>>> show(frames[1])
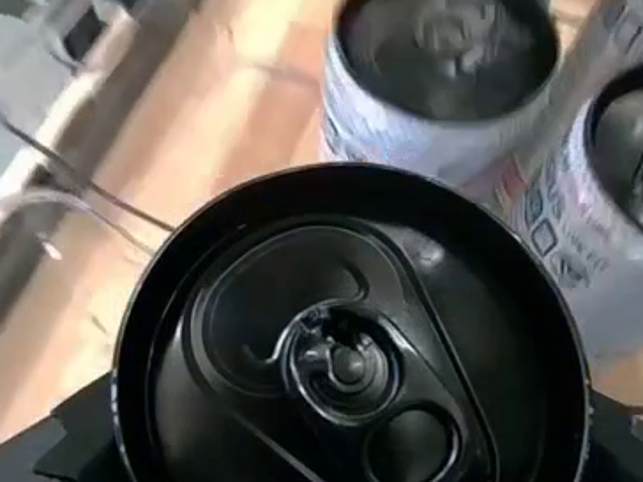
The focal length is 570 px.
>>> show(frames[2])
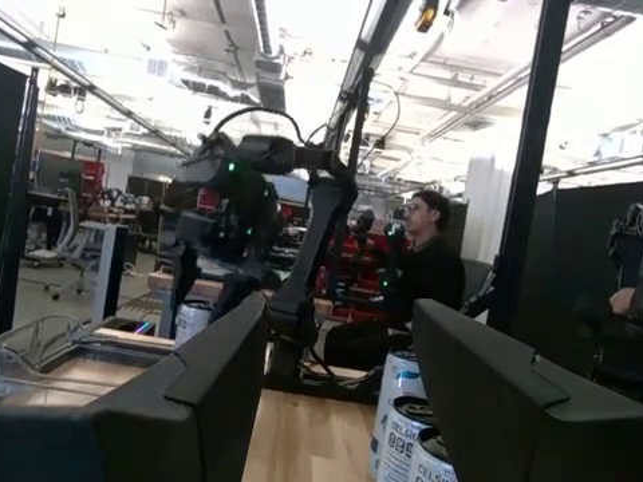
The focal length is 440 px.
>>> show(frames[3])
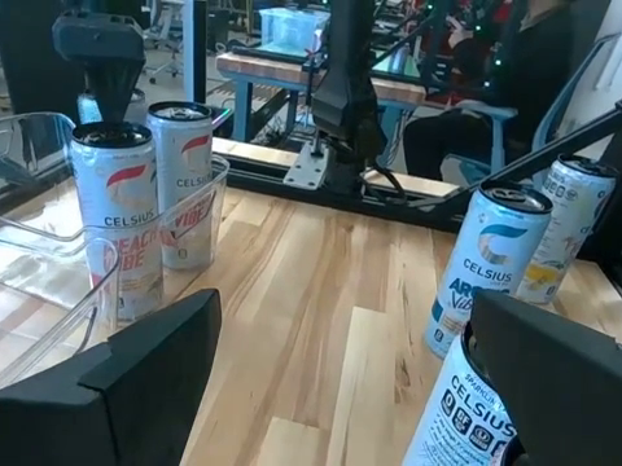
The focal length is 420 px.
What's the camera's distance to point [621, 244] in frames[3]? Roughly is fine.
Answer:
roughly 53 cm
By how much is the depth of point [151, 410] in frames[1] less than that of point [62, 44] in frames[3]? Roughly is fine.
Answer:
19 cm
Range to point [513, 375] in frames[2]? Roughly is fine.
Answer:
roughly 7 cm
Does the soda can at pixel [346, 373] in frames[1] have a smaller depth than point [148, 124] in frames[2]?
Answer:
yes
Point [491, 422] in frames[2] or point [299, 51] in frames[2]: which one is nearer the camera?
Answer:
point [491, 422] in frames[2]
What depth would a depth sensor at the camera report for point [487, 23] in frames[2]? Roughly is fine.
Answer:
roughly 347 cm
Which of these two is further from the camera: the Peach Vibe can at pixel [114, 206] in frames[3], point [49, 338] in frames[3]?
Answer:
the Peach Vibe can at pixel [114, 206] in frames[3]
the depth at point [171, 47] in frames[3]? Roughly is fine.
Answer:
roughly 488 cm
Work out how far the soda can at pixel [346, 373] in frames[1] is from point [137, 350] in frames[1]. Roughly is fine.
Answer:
roughly 3 cm
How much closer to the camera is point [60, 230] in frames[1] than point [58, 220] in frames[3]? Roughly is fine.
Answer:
20 cm
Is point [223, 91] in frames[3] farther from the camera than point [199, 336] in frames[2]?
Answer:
yes
